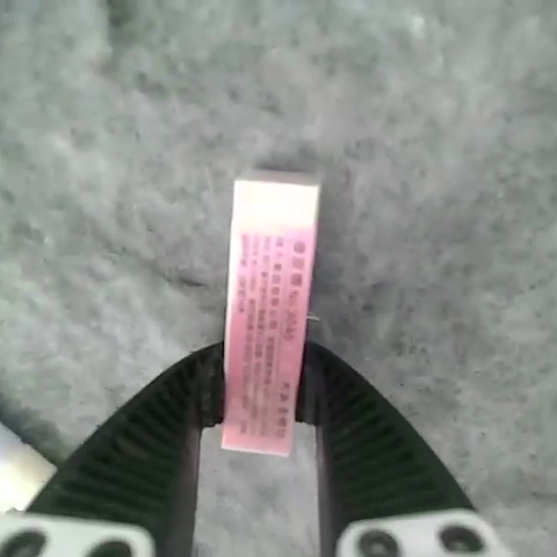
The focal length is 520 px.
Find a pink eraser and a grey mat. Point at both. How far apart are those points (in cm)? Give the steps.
Pink eraser: at (275, 255), depth ≈ 10.1 cm
Grey mat: at (496, 173), depth ≈ 10.7 cm
Difference in the image plane ≈ 4.8 cm
Depth difference = 10.7 − 10.1 = 0.6 cm
Straight-line distance = √(difference in the image plane² + depth difference²) = √(4.8² + 0.6²) = 4.8 cm
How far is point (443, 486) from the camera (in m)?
0.086
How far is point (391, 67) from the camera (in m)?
0.100
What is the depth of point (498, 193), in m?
0.108
